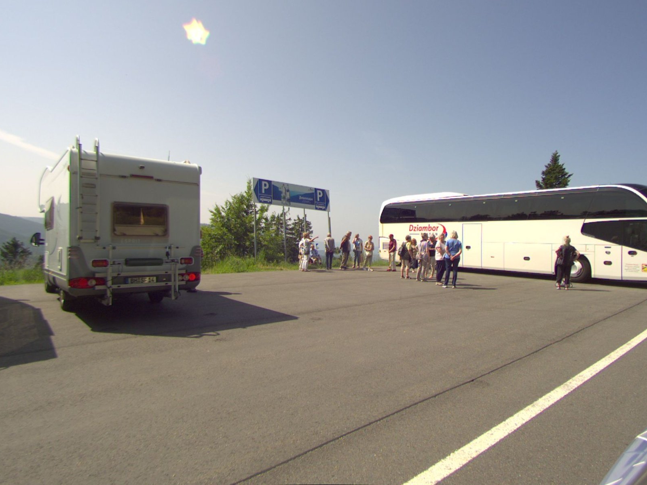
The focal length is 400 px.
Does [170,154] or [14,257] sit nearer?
[170,154]

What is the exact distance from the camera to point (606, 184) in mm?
13567

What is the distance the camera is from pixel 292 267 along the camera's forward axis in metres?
18.9

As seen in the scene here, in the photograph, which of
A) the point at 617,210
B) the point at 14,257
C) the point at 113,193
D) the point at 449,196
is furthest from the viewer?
the point at 449,196

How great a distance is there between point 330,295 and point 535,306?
4.76m

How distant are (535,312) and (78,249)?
28.3ft

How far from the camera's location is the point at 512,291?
11.5 metres

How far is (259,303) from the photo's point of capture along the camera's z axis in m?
9.04

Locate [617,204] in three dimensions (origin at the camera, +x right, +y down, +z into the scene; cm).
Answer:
(1125, -141, 1526)

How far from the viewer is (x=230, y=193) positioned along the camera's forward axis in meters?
22.4

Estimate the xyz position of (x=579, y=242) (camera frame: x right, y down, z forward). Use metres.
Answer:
(9.09, 0.01, 14.16)

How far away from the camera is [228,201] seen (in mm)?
21508

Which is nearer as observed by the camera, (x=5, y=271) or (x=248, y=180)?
(x=5, y=271)

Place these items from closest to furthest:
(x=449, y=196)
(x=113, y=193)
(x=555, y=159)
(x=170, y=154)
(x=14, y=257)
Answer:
1. (x=113, y=193)
2. (x=170, y=154)
3. (x=14, y=257)
4. (x=449, y=196)
5. (x=555, y=159)

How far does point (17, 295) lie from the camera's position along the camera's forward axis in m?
9.89

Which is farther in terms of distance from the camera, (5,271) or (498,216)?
(498,216)

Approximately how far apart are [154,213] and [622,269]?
1433 cm

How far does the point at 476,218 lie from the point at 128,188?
14.3 m

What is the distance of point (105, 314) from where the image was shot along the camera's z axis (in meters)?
7.71

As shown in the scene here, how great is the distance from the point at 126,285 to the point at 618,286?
14.0m

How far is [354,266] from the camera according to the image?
19.6 m

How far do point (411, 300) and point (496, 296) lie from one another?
2428 millimetres

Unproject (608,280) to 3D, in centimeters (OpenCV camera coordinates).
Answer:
(1029, 132, 1442)
